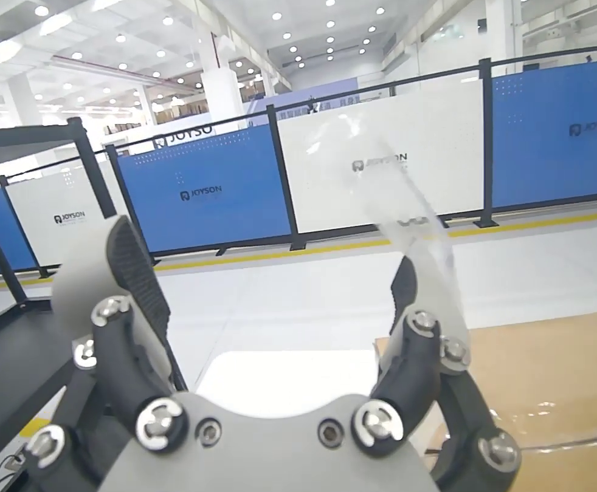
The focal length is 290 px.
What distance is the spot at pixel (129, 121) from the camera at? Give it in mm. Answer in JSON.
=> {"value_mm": 5363}
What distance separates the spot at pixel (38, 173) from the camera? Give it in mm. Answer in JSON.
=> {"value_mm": 2570}
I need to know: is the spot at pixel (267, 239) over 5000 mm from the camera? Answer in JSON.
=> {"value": false}
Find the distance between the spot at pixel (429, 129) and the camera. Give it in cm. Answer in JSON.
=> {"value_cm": 214.6}
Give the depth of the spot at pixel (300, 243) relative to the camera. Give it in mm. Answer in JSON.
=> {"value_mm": 2617}
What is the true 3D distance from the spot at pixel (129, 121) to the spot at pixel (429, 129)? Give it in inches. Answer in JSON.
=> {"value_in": 223.3}
